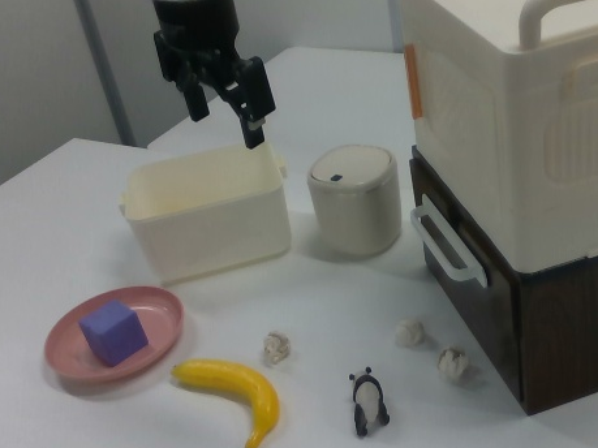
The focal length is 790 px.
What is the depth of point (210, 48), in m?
0.761
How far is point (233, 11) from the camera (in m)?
0.769
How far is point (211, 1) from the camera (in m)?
0.742
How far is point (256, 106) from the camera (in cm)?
78.1
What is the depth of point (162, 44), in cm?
82.8
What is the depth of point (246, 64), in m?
0.762
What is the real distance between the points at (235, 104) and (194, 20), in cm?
9.6
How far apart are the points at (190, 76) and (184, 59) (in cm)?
3.9
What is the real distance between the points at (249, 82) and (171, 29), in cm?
8.7
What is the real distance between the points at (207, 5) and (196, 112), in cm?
16.8
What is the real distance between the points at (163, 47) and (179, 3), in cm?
8.9
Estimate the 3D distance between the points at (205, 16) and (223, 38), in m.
0.030
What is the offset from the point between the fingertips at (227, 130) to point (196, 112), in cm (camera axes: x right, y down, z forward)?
-3.7, -2.2, 1.3
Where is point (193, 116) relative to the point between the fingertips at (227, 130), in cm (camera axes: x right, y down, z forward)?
-4.0, -1.7, 1.3
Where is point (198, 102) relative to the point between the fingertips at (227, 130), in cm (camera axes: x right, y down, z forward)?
-3.4, -3.3, 1.1
